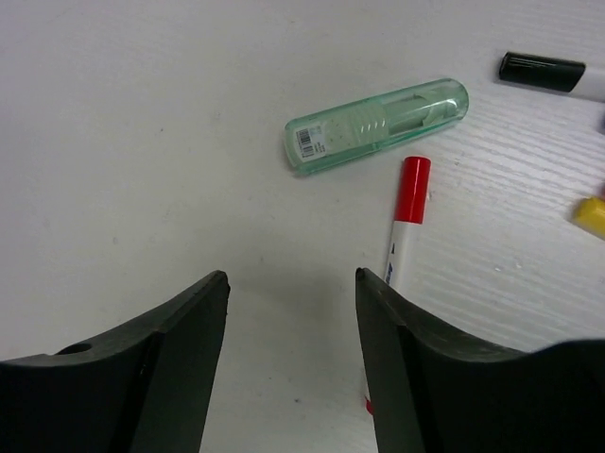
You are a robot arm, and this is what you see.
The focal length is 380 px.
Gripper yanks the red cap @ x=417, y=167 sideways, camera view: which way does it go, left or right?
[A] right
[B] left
[B]
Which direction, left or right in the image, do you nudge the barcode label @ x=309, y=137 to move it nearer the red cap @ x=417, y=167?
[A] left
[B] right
[B]
